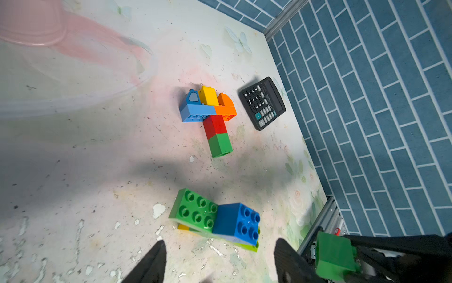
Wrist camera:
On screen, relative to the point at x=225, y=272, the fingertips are higher.
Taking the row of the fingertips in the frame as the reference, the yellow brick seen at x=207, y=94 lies above it.
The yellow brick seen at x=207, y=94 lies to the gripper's left.
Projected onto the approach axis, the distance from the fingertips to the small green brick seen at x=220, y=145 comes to 219 millimetres.
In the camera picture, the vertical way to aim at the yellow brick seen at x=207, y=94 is up.
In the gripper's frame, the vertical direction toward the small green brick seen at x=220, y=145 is down.
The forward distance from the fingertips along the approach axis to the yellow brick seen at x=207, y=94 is 276 millimetres.
